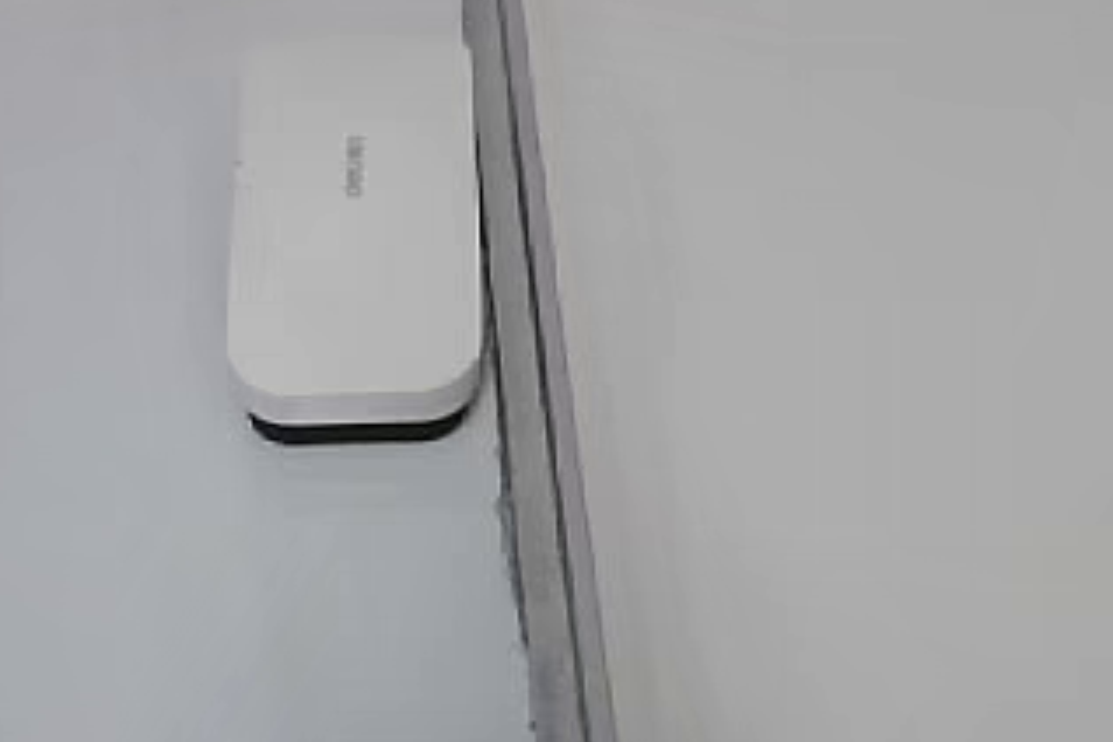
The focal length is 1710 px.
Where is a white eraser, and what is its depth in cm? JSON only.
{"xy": [358, 306], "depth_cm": 42.5}
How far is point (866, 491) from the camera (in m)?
0.409
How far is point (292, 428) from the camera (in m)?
0.422
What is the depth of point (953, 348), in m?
0.434
